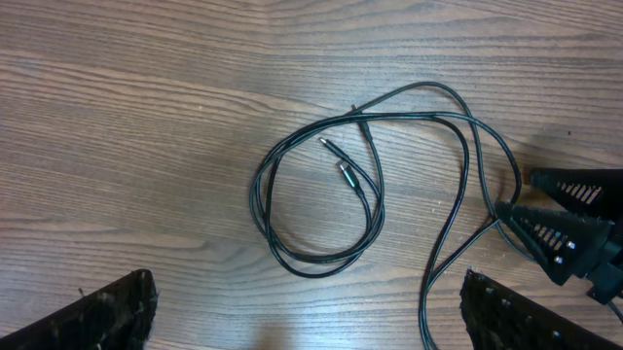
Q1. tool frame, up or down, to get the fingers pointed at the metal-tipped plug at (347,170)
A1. Down.

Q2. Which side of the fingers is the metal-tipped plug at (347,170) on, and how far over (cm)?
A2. Right by 3.6 centimeters.

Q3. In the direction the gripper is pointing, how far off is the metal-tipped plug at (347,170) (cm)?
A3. 23.0 centimeters.

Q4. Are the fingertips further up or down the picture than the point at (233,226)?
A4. Down.

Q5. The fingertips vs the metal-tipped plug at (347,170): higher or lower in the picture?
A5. Lower.

